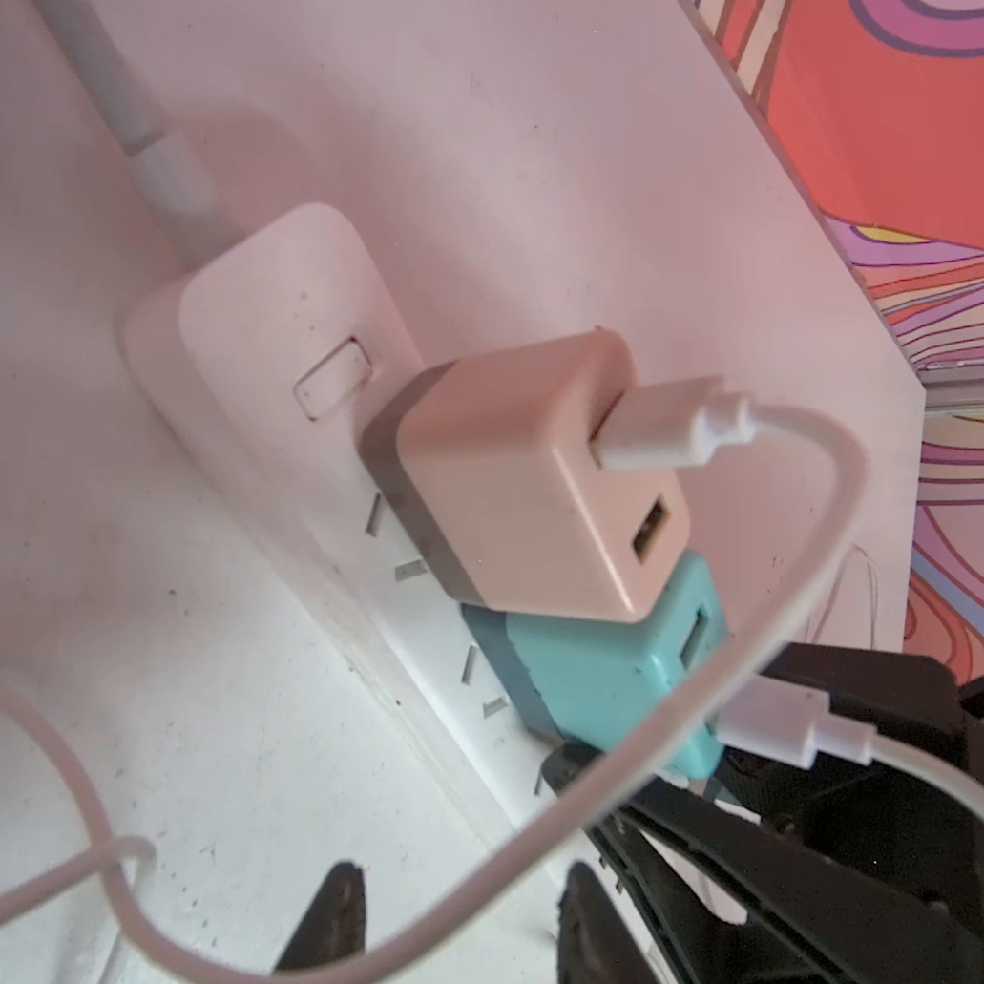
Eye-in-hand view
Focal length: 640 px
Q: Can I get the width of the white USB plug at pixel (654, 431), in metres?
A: around 0.011 metres
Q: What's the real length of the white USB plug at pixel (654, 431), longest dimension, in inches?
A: around 0.8 inches
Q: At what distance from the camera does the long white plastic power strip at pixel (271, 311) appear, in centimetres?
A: around 10.5 centimetres
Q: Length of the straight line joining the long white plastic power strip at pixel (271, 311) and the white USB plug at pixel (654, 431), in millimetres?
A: around 64 millimetres
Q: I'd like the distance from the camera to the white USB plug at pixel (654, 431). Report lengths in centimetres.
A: around 8.5 centimetres
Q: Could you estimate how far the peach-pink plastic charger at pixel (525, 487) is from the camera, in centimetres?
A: around 9.4 centimetres
